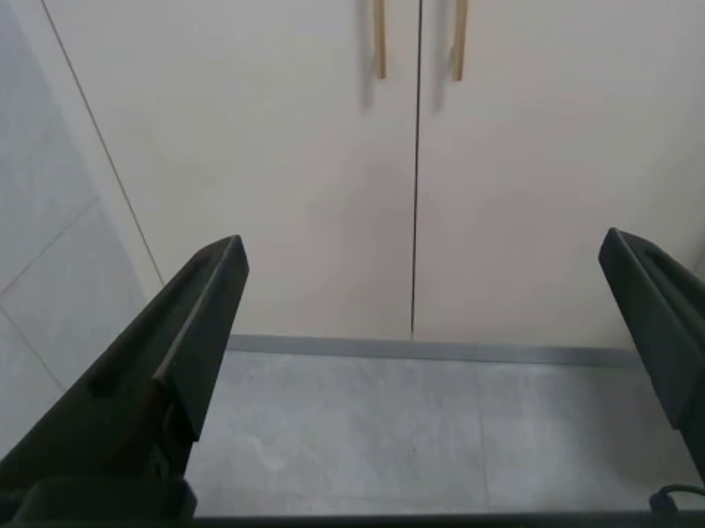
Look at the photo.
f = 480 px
In the comparison between pixel (391, 458) and the cabinet doors @ (414, 162), the closer to the camera is the cabinet doors @ (414, 162).
From the lens, pixel (510, 456) is about 81.2 cm away.
The distance from the cabinet doors @ (414, 162) to pixel (510, 456) is 54.5 cm.
A string stretched from pixel (507, 398) to pixel (379, 339) would measure 27.3 cm.
Of pixel (184, 107) and pixel (379, 339), the lower depth value goes to pixel (184, 107).
